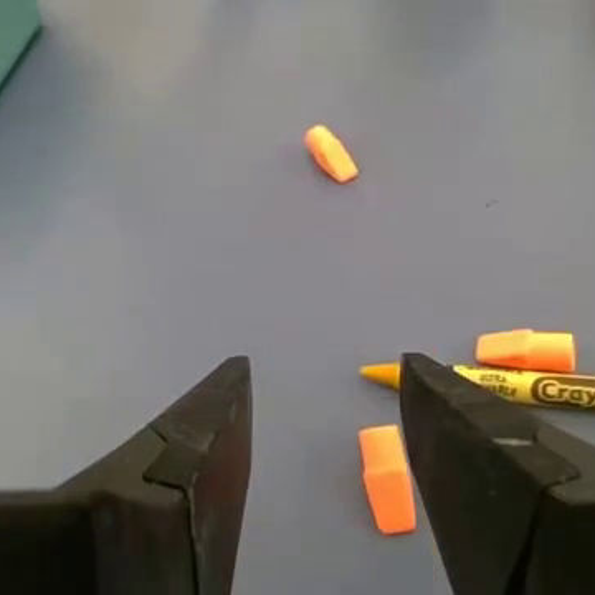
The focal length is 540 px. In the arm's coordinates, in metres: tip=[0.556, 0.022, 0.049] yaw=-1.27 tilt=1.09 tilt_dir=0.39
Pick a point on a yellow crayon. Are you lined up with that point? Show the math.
Yellow crayon: at (589, 395)
Where the gripper would land, going straight down: (341, 472)
Error right in the image ≈ 0.065 m
Error up in the image ≈ 0.012 m
Image right, in the arm's axes = (cos(yaw), sin(yaw)) = (cos(-1.27), sin(-1.27)) = (0.296, -0.955)
Image up, in the arm's axes = (-sin(yaw), cos(yaw)) = (0.955, 0.296)
Move = error right · image right + error up · image up = 0.065 · (0.296, -0.955) + 0.012 · (0.955, 0.296) = (0.031, -0.059) m
Goal = tip + move = (0.556, 0.022) + (0.031, -0.059) = (0.587, -0.037) m
Distance to move = √(0.031² + (-0.059)²) = 0.067 m
Lined up (within 0.02 m)? 0.067 ≥ 0.02, so no
